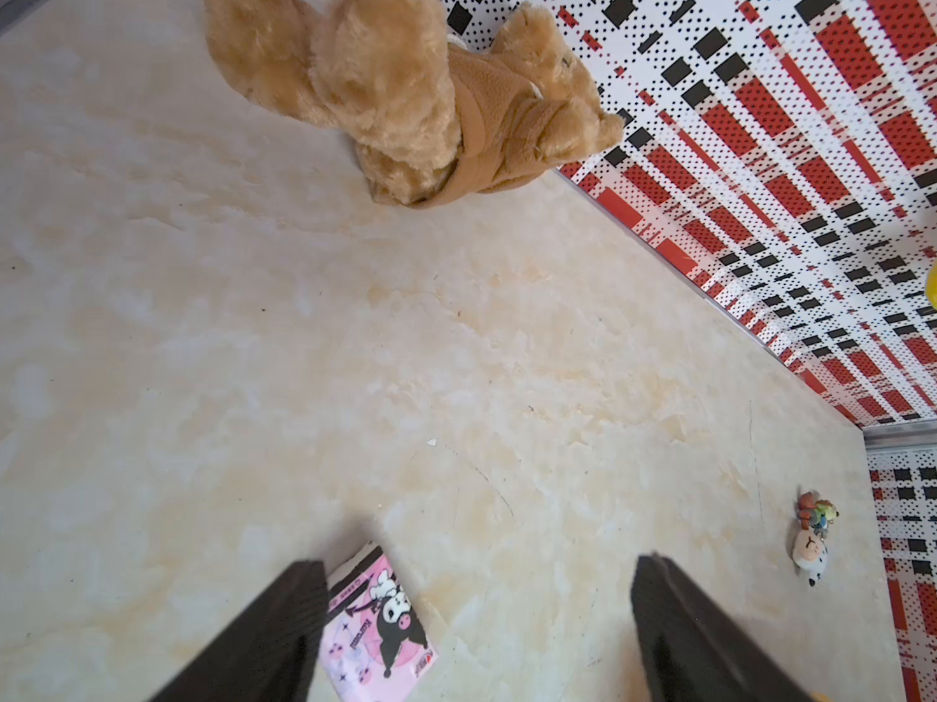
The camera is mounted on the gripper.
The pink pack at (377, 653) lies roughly 187 millimeters from the fingertips.
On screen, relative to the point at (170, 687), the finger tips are higher.
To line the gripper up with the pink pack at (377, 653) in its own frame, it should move 55 millimeters left and 163 millimeters down.
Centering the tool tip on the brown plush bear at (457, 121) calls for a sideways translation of 12 millimeters left.
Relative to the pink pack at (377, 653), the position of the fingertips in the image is higher.
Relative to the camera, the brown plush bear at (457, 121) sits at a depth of 273 millimeters.
